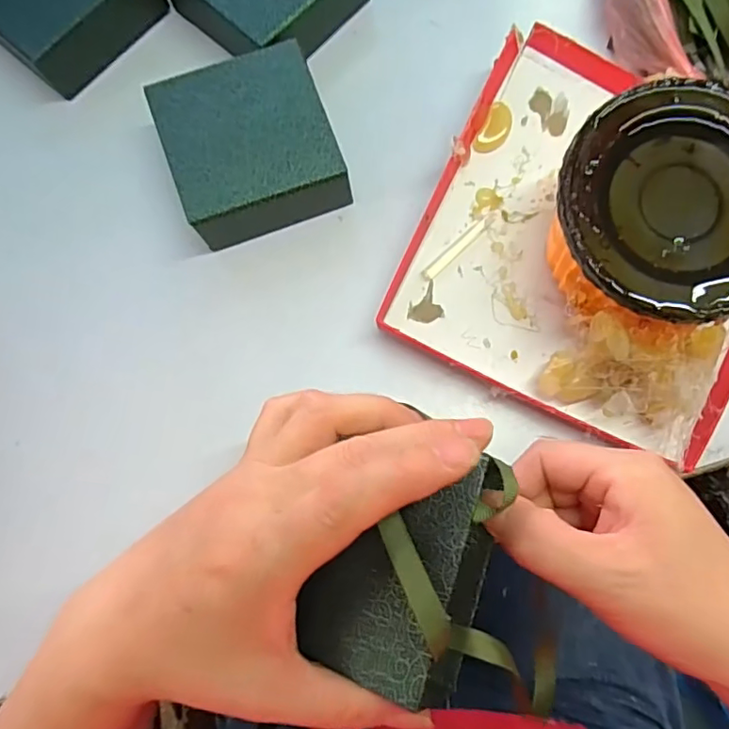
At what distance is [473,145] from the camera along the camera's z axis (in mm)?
332

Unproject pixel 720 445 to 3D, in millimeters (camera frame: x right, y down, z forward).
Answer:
(207, 47, 303)

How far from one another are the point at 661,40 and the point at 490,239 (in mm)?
161

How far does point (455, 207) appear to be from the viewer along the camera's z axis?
1.093 ft

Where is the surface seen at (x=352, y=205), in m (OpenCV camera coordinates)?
(-0.006, -0.098, 0.352)

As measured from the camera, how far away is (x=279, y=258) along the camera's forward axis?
1.147 ft

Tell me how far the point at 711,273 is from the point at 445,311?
0.139 m

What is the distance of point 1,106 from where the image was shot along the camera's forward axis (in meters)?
0.383

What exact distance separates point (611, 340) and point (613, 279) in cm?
3.3

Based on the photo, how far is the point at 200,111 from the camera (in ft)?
1.089

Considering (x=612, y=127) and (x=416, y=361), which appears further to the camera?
(x=416, y=361)

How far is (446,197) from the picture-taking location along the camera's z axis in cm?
33.4

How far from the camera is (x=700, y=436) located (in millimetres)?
292

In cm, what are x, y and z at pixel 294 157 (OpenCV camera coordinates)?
(-3.7, -11.5, 32.2)

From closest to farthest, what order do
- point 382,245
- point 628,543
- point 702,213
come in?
point 628,543
point 702,213
point 382,245

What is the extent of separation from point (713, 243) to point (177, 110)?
29.3cm

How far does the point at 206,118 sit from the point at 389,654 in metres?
0.292

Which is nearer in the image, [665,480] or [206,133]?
[665,480]

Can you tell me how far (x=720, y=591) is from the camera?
0.180 m

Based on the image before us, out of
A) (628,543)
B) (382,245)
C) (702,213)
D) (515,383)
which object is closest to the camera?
(628,543)

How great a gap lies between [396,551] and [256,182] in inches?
8.61

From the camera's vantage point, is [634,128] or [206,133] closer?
[634,128]

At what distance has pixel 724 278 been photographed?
24.8 cm
